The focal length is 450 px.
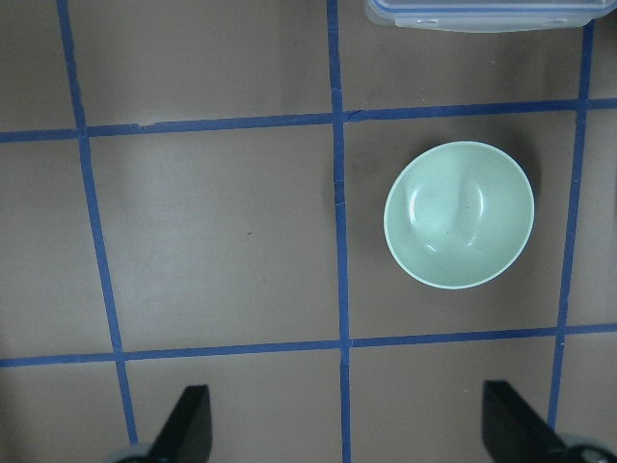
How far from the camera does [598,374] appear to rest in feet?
1.649

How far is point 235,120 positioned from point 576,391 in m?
0.478

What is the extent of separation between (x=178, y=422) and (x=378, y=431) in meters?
0.446

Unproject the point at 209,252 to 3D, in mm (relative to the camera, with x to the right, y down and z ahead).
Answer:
(-103, 21, 459)

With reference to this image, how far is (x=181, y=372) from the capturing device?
492 mm

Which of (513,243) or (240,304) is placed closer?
(513,243)

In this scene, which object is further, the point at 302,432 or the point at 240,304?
the point at 302,432

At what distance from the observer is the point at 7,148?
429 millimetres

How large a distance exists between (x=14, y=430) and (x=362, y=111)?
0.521m

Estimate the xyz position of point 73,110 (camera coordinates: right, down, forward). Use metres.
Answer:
(-0.223, -0.114, 0.422)

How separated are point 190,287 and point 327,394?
193mm

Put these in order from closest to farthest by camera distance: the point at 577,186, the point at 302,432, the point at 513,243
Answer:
the point at 513,243, the point at 577,186, the point at 302,432

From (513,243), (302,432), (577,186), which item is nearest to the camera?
(513,243)

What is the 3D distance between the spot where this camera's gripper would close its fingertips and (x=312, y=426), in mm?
388

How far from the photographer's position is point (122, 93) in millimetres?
420

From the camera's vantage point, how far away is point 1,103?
419mm

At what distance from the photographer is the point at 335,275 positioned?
0.468 m

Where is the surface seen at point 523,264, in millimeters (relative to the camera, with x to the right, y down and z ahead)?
(223, 35, 469)

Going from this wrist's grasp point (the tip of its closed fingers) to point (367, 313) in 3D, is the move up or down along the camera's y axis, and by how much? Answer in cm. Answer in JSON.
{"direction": "down", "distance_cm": 2.9}

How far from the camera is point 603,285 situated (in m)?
0.476

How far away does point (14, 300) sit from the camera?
0.467 m

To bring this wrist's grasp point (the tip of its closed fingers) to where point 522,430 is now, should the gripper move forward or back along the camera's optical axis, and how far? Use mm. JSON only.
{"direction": "back", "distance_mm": 43}

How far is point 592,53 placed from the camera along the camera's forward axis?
419 millimetres

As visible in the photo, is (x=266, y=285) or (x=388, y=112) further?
(x=266, y=285)

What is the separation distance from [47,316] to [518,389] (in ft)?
1.707

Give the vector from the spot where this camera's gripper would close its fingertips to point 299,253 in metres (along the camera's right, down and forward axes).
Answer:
(-0.023, -0.035, 0.301)

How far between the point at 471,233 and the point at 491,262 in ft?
0.129
